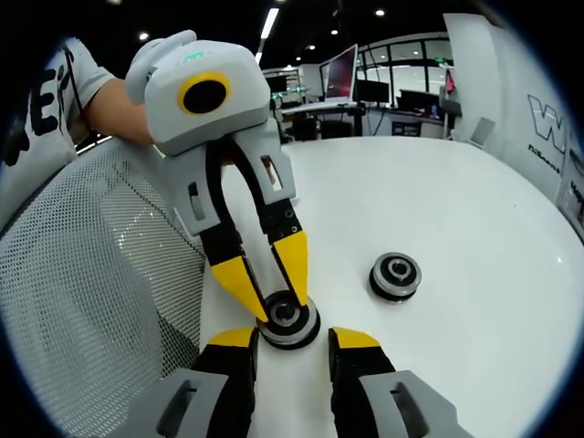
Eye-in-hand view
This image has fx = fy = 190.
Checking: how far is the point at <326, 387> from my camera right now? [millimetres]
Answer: 93 millimetres
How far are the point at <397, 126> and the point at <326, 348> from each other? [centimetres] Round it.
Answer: 209 centimetres
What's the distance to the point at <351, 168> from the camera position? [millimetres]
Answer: 343 millimetres
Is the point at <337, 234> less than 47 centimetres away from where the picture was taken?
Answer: yep
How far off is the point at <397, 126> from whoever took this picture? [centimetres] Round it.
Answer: 152 centimetres
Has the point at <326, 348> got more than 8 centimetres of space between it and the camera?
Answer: yep
